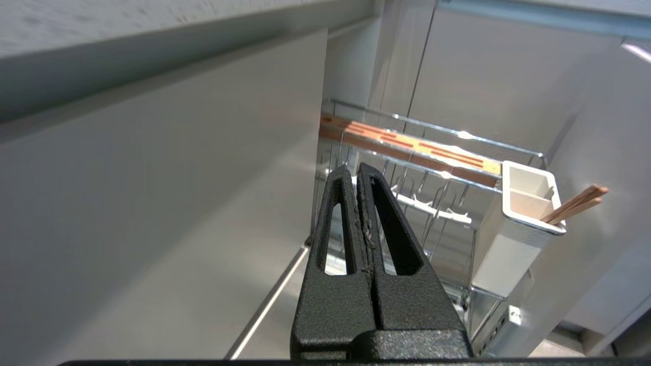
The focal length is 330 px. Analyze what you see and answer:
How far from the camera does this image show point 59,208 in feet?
0.518

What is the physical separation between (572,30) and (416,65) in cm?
26.5

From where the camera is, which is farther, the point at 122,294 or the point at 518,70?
the point at 518,70

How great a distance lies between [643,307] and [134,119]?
1086 millimetres

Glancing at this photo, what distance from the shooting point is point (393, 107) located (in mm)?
751

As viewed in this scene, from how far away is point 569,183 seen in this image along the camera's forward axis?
1.702 ft

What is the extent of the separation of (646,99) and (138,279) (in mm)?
566

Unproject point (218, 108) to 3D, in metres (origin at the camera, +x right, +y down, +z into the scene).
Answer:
(-0.075, -0.059, 0.239)

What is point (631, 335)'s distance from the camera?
2.739ft

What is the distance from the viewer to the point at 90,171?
0.166 metres

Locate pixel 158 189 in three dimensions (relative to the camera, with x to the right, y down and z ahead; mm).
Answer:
(-105, 0, 212)

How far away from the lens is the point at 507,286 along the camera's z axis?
1.698 ft

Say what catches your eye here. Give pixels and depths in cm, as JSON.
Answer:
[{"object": "utensil cup", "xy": [514, 229], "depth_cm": 45.7}]

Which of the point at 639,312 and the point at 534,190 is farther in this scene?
the point at 639,312

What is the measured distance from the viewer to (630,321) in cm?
80.0

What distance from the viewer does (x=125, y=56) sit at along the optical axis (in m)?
0.176

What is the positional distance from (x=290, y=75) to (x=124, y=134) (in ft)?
0.613

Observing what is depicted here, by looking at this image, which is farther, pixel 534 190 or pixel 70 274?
pixel 534 190
